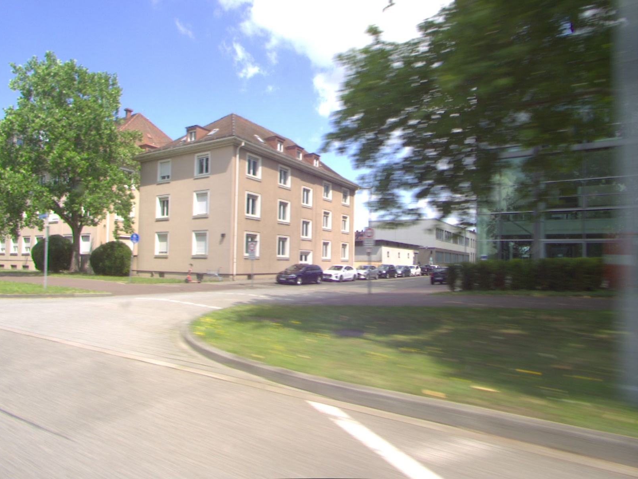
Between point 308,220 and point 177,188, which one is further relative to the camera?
point 308,220

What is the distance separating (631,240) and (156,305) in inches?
508

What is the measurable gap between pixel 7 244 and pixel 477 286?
4814 cm

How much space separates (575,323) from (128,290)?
62.7 ft

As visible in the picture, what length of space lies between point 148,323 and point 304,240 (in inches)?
1093

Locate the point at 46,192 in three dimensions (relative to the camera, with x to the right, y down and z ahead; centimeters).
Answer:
(-1856, -304, 2684)

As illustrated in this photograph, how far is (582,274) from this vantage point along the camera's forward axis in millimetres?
16182

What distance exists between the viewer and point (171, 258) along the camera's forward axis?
32194 millimetres

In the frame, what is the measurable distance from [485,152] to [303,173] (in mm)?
28959

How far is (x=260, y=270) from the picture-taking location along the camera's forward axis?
31437mm

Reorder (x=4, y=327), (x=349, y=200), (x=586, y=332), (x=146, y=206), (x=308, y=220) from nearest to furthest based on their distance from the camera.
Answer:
(x=586, y=332), (x=4, y=327), (x=146, y=206), (x=308, y=220), (x=349, y=200)

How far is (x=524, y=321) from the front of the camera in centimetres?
859

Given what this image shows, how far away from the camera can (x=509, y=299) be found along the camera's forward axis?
15.7 metres

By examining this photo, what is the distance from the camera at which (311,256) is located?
38.1m

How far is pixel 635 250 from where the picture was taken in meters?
3.54

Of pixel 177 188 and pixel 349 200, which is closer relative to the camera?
pixel 177 188

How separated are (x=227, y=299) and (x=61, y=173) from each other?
2181 cm

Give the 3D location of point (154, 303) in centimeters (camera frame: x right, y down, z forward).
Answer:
(-577, 217, 1372)

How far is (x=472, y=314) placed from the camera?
390 inches

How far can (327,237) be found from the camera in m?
40.6

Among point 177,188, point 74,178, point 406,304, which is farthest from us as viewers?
point 177,188

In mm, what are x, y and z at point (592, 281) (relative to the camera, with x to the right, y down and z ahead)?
(11222, 1656, 15955)

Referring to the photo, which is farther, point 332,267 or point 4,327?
point 332,267
